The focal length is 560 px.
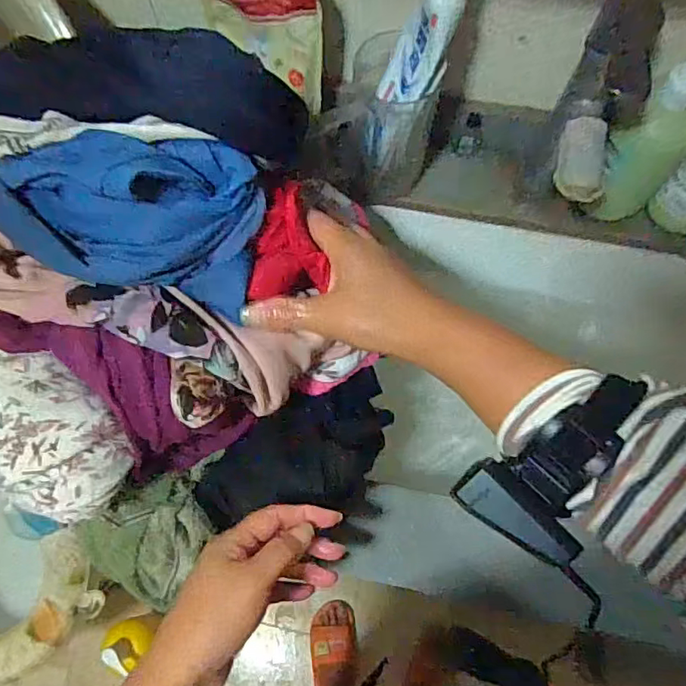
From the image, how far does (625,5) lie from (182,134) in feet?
1.14

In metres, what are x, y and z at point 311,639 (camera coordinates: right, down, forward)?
(-0.069, 0.648, 1.146)

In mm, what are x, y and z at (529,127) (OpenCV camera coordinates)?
(181, -207, 584)

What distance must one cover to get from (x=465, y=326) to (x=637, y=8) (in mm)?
302

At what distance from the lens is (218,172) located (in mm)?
342

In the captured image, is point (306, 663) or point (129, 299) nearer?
point (129, 299)

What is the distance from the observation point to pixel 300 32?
1.686 feet

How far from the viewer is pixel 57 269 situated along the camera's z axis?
34.6 centimetres

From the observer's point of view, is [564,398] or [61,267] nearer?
[564,398]

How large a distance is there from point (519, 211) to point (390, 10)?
0.23 metres

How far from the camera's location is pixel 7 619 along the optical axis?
3.359 ft

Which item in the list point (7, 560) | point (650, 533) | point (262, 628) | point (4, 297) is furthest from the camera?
point (262, 628)

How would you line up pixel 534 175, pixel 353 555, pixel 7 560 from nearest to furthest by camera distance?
1. pixel 353 555
2. pixel 534 175
3. pixel 7 560

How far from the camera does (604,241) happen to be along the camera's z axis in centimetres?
62.6

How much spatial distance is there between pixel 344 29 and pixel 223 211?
30.3 centimetres

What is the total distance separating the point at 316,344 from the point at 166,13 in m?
0.39

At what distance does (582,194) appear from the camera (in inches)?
18.80

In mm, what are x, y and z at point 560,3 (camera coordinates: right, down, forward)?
(178, -277, 506)

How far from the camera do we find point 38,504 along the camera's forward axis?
0.35m

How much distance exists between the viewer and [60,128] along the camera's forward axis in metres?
0.34

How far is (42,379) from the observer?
34.8cm

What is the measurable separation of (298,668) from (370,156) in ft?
3.55

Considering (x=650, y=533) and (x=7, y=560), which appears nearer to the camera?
(x=650, y=533)
